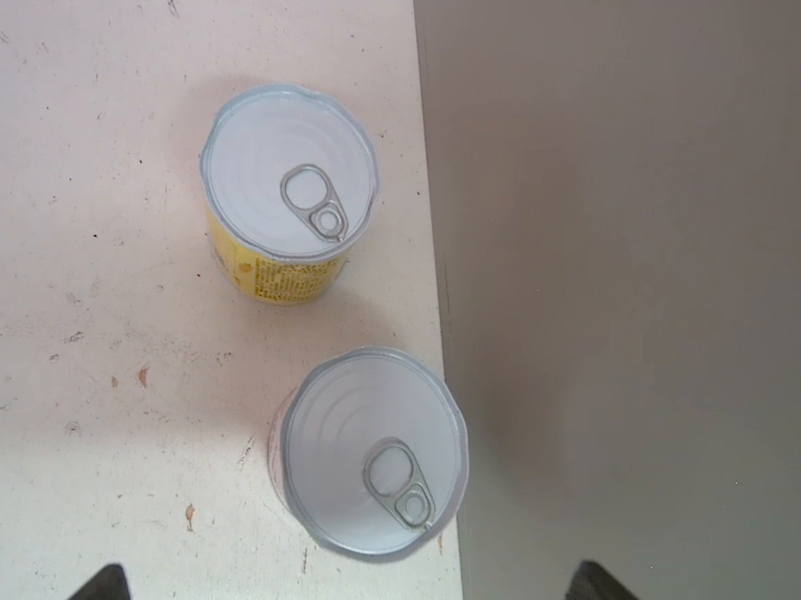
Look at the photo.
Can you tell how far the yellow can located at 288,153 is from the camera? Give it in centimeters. 19.4 centimeters.
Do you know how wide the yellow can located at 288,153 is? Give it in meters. 0.071 meters.
